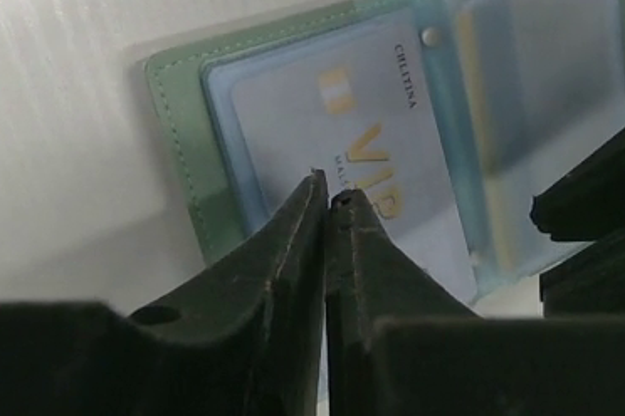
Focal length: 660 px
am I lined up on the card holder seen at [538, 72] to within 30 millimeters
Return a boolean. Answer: False
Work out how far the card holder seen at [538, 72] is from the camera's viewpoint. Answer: 206 millimeters
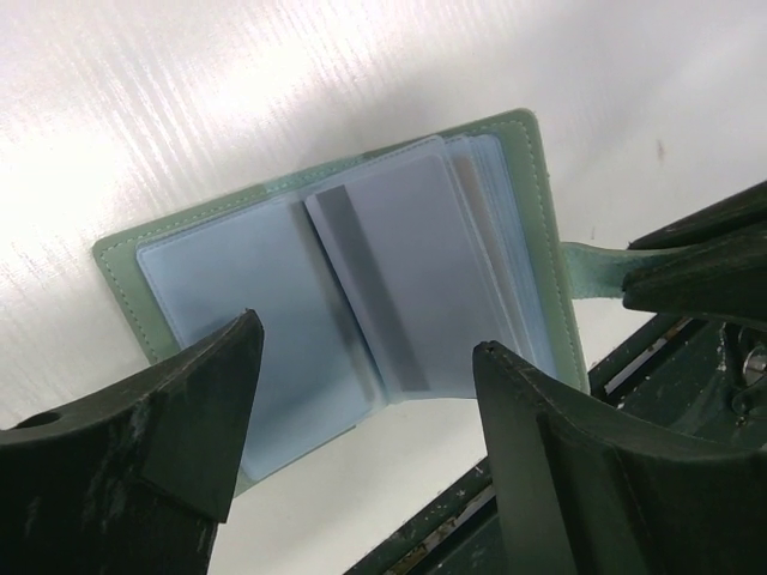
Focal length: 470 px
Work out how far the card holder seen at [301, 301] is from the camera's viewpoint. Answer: 171 millimeters
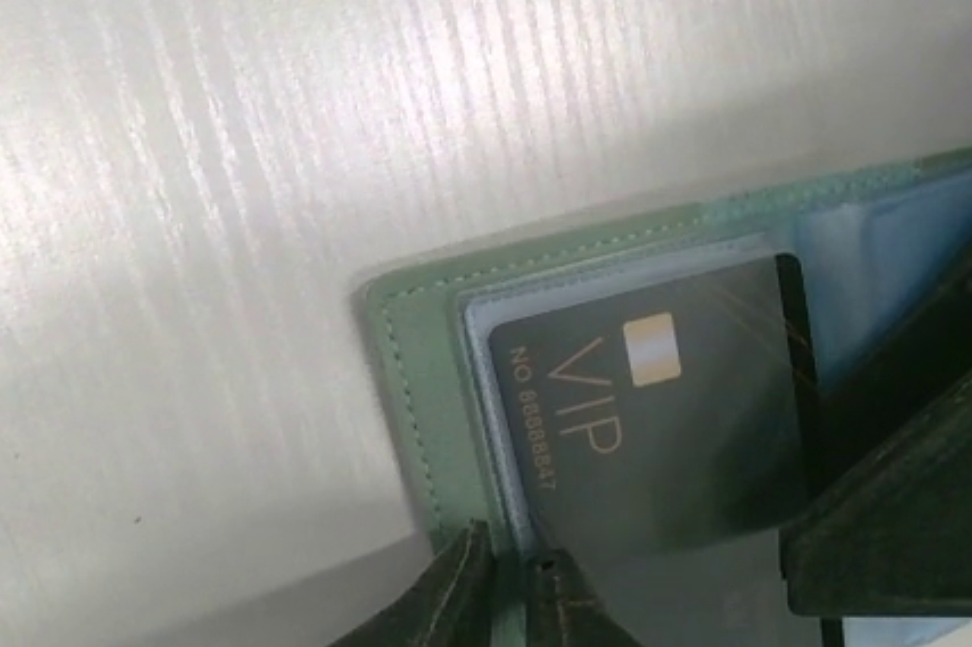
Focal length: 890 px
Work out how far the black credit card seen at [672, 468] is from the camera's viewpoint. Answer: 156 millimeters
